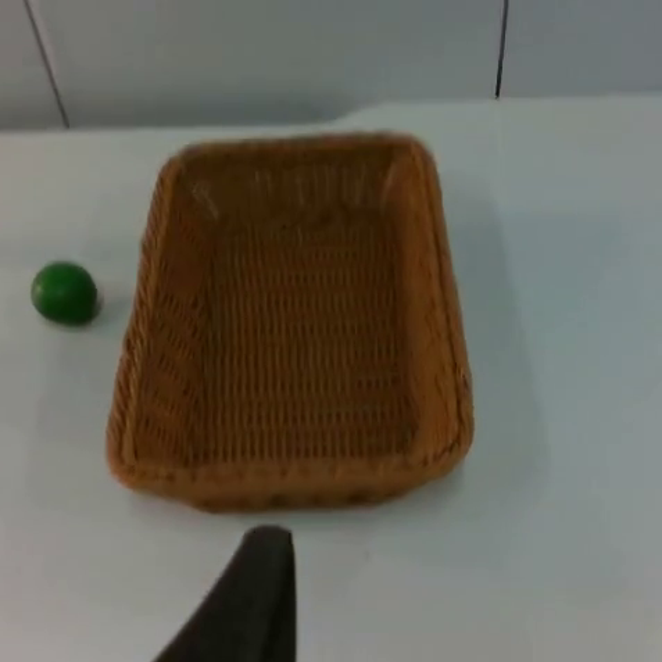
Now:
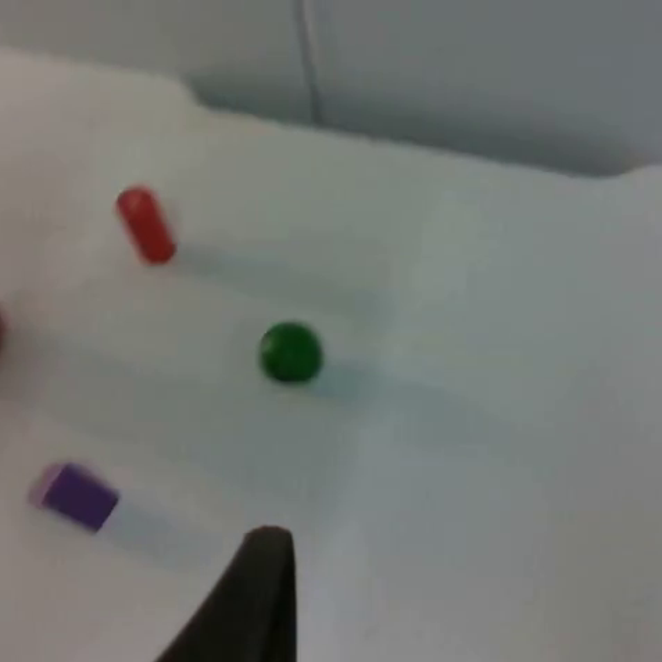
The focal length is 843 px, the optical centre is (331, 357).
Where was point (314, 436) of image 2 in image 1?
[101, 359]
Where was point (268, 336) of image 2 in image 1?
[37, 281]
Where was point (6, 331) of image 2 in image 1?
out of view
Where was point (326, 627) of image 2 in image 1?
[141, 500]
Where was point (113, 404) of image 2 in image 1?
out of view
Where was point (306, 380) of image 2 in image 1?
[83, 314]
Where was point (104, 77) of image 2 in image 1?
out of view
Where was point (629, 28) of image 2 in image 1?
out of view
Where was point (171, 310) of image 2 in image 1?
out of view
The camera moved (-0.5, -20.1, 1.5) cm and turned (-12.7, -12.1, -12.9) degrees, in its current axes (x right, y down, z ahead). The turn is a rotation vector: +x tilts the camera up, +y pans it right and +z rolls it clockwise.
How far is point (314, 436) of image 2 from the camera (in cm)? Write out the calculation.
Match in image 1: (101, 359)
Lens distortion: small
With the camera's turn undone = (101, 359) rotated by (12.7, 12.1, 12.9) degrees = (306, 141)
Disparity in y = 141 - 436 = -295 px
Pixels from centre = 141 - 357 = -216 px
Depth = (focal length * move down - pixels from centre * move ahead) / disparity = (843 * (-20.1) - (-216) * 1.5) / (-295) = (-16944.3 - (-324)) / (-295) = -16620.3 / (-295) = 56.3 cm
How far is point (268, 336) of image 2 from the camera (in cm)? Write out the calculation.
Match in image 1: (37, 281)
Lens distortion: small
With the camera's turn undone = (37, 281) rotated by (12.7, 12.1, 12.9) degrees = (260, 49)
Disparity in y = 49 - 336 = -287 px
Pixels from centre = 49 - 357 = -308 px
Depth = (focal length * move down - pixels from centre * move ahead) / disparity = (843 * (-20.1) - (-308) * 1.5) / (-287) = (-16944.3 - (-462)) / (-287) = -16482.3 / (-287) = 57.4 cm
